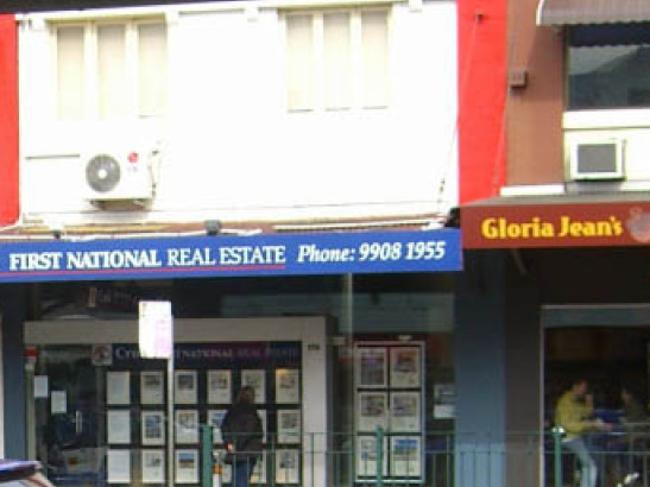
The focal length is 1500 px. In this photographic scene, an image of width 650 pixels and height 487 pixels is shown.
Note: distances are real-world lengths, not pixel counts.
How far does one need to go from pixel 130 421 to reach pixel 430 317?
5.07 metres

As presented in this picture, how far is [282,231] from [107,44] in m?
4.29

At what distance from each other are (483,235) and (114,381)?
6698 mm

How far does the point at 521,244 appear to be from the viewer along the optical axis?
20.5 m

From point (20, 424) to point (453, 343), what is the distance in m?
7.06

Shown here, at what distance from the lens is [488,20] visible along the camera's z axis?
2222 cm

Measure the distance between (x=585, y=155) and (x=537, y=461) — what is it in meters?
4.43

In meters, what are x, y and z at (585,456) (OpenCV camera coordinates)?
(3.51, 2.88, 20.35)

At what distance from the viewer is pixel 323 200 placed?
22743mm

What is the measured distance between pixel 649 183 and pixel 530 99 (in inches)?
81.4

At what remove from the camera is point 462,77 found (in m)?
22.3

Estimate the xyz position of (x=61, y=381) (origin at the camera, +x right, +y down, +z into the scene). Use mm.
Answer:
(-4243, 2218, 23945)

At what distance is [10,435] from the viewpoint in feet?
78.0

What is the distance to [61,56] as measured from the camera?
23602 mm

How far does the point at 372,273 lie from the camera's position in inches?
882

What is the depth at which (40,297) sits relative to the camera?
23.9 m

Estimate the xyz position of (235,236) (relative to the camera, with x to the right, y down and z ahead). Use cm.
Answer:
(-127, -9, 2147)

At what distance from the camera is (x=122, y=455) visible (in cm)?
2365
